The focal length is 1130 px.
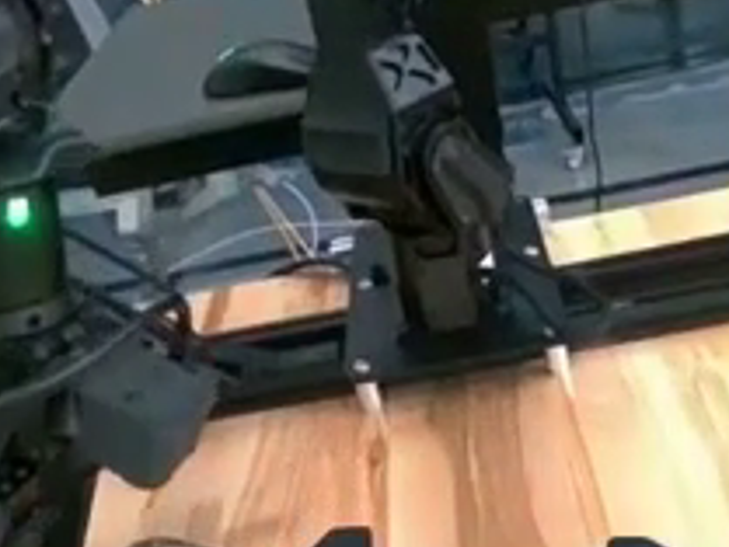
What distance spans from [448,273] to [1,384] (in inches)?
10.58

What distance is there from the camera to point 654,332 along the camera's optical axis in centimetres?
62.8

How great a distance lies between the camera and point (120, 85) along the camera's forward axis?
1.18 meters

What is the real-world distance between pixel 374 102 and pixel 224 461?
0.685 ft

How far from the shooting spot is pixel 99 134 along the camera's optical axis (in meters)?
1.04

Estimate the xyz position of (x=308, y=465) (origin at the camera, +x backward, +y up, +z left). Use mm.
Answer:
(-592, -102, 29)

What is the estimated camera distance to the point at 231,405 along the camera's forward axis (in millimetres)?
654

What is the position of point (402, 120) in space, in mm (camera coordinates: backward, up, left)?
(-571, 75, -20)

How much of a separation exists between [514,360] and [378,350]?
0.08 m

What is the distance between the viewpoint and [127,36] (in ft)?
4.66

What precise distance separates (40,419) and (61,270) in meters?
0.06

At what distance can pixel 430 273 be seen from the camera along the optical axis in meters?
0.62

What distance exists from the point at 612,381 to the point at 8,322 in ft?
1.04

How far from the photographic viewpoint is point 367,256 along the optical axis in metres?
0.73

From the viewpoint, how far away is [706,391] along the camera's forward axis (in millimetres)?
567

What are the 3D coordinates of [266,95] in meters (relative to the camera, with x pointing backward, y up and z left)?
(-1.018, 0.154, 0.084)

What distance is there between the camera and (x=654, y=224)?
75.6 cm

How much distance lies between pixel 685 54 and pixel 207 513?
3299 mm
